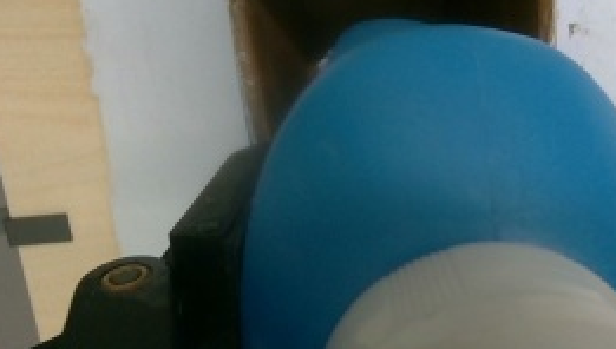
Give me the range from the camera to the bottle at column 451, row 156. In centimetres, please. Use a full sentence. By my estimate, the bottle at column 451, row 156 is 7 centimeters from the camera.
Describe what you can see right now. A large blue container with a ribbed white cap is close to the camera, next to a black gripper part, with an open brown box behind it and a white and light wood surface around.
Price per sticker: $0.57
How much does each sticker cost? $0.57
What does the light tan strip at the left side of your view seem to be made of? It seems to be made of wood.
